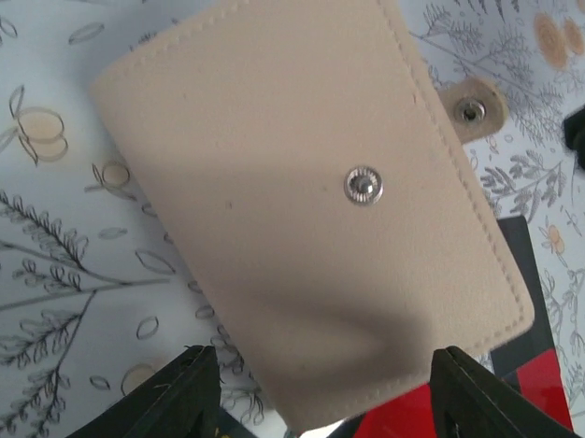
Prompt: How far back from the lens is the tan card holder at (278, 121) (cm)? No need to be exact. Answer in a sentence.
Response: I'd estimate 9 centimetres.

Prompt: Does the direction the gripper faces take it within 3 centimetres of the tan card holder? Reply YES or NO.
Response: NO

